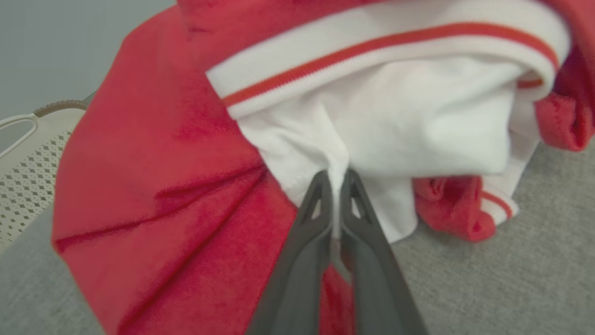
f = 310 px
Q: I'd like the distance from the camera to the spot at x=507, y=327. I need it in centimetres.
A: That's 8.6 cm.
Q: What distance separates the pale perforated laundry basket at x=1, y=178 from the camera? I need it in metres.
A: It's 0.477 m away.
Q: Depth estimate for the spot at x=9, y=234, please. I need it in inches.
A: Roughly 19.3 in.
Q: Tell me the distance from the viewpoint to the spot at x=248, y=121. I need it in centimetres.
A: Maybe 10.7 cm.
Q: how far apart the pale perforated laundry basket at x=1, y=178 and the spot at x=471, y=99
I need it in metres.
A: I get 0.630 m.
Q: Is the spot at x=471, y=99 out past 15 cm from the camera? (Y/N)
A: N.
